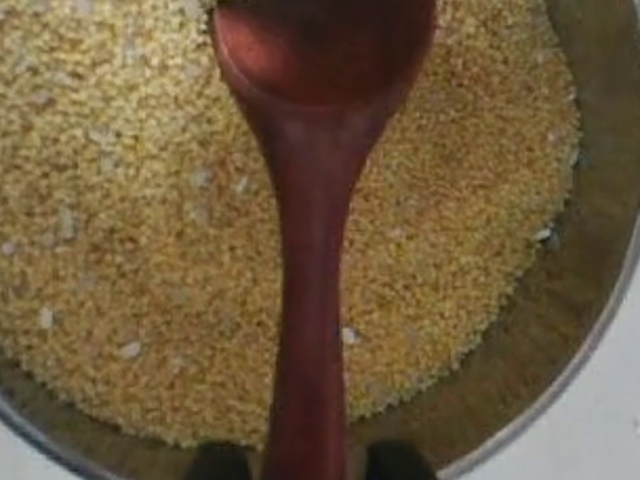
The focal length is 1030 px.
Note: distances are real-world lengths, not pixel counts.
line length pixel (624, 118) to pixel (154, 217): 91 millimeters.
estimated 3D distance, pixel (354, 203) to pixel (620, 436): 116 millimeters.
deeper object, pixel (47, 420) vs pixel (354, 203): Pixel (354, 203).
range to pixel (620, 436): 273 millimeters.
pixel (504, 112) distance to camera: 206 millimeters.
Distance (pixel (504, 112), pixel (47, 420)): 105 millimeters.
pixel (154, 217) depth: 186 millimeters.
